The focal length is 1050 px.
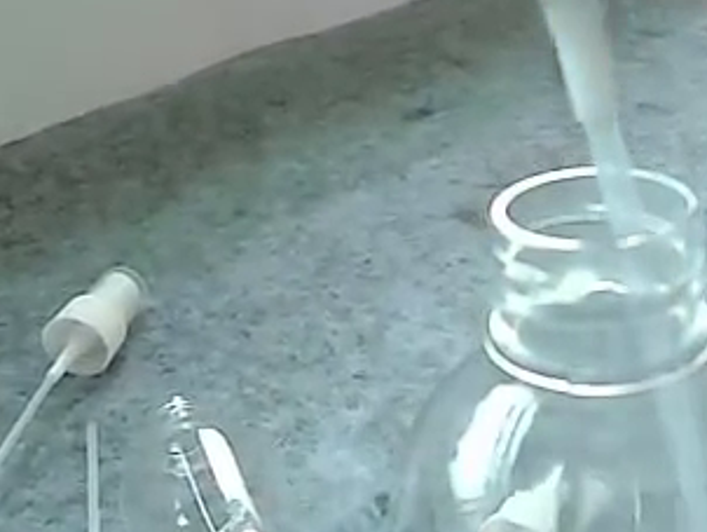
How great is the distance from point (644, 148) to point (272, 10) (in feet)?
0.78

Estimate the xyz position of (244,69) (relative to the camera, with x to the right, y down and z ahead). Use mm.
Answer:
(-58, -106, 593)

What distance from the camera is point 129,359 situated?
0.37 m

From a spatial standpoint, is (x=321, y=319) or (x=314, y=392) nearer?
(x=314, y=392)

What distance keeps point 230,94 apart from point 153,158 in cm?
7.7

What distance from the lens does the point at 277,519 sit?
0.30 m

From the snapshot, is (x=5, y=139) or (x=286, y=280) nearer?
(x=286, y=280)

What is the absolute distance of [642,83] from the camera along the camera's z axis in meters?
0.55

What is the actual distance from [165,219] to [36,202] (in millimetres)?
57

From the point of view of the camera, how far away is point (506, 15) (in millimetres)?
656

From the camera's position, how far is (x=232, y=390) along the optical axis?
35.1 centimetres

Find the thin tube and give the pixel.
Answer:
[584,45]

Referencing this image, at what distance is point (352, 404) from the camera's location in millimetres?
340

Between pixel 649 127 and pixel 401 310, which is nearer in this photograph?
pixel 401 310

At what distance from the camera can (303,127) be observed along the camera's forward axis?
0.53 m

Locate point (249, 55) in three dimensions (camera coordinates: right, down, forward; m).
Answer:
(-0.057, -0.116, 0.609)

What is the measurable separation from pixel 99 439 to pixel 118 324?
0.05 m

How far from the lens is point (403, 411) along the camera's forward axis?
334 mm
